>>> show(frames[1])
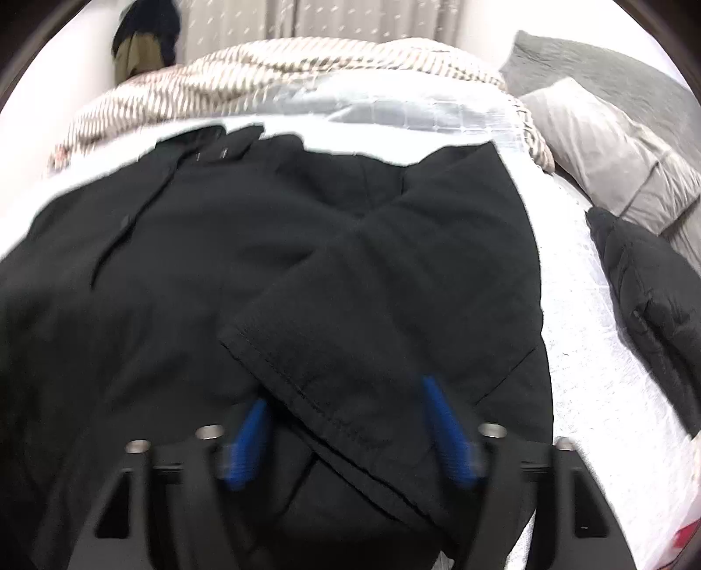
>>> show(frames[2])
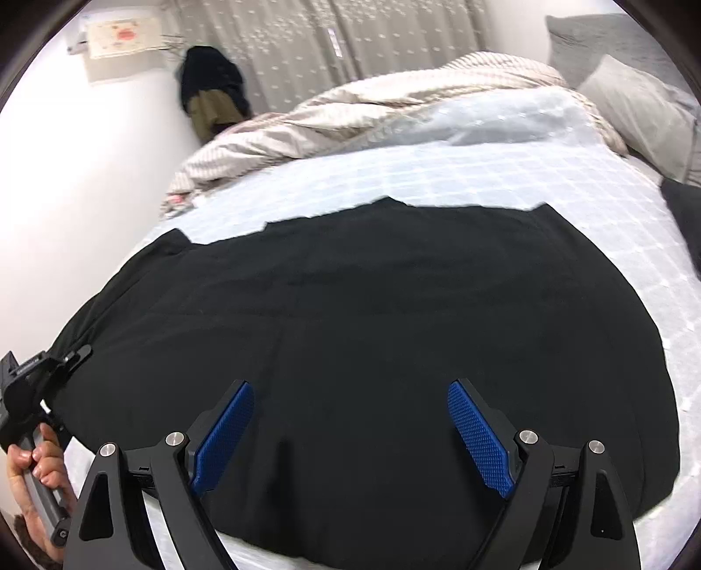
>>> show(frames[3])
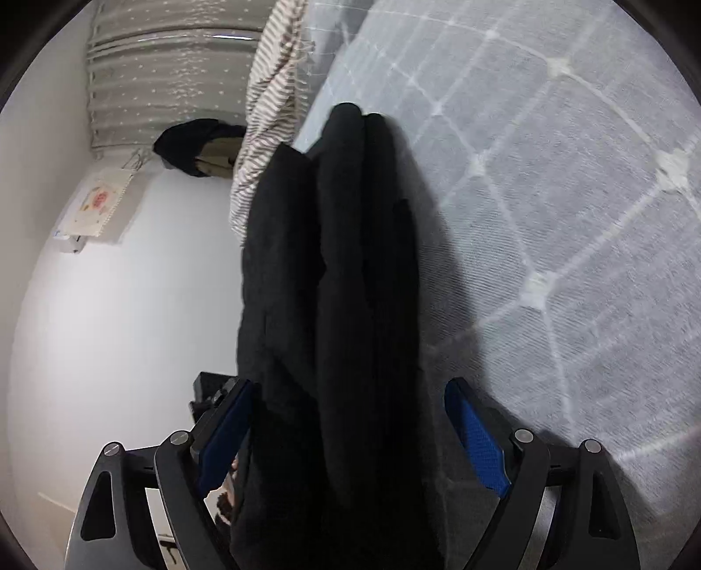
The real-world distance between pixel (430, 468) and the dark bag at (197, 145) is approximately 2.55 meters.
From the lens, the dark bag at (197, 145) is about 1.72 meters away.
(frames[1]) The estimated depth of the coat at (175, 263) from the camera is 0.17 meters.
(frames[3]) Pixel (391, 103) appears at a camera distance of 0.20 meters.
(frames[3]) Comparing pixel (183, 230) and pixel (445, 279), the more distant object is pixel (183, 230).
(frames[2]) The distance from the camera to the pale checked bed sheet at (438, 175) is 0.45 meters.
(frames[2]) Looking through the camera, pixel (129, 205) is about 1.14 meters away.
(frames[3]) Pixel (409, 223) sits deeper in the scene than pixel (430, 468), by 0.04 meters.
